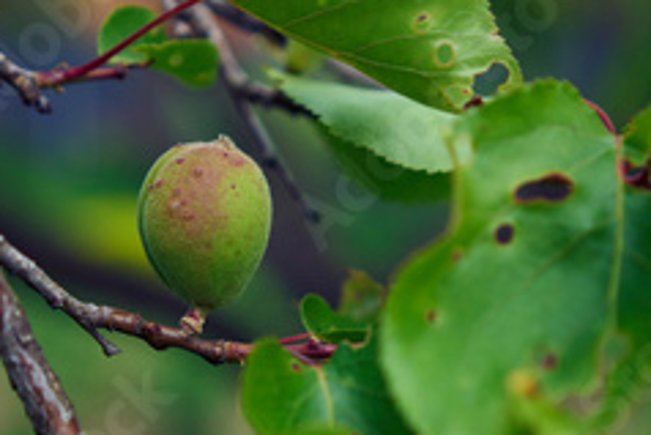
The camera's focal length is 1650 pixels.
**Question:** As seen in the photo, which lies farther from the camera: the green unripe apricot at [206, 222] or the leaf with holes at [510, 283]?
**Answer:** the green unripe apricot

**Question:** For my depth test, please say which of the spot at pixel [376, 56] and the spot at pixel [512, 225] is the farther object.
**Answer:** the spot at pixel [376, 56]

**Question:** How far into the scene is the spot at pixel [444, 77], counting from the camera? A rough figure will do.
**Answer:** 31 cm

**Question:** Judging from the image, how far is the leaf with holes at [510, 283] from the green unripe apricot at [206, 222]? A rough figure will do.
**Answer:** 9 cm

**Question:** what is distance of the spot at pixel [562, 425] to the camera
A rough figure will do.
**Answer:** 24 cm

**Question:** I need the actual distance from the spot at pixel [562, 425] to the spot at pixel [444, 77], not the on-screen one. A rough figure will do.
**Answer:** 9 cm

**Question:** What is the distance between the spot at pixel [376, 56] and the spot at pixel [512, 225], measured point to point? A rough figure will do.
**Answer:** 7 cm

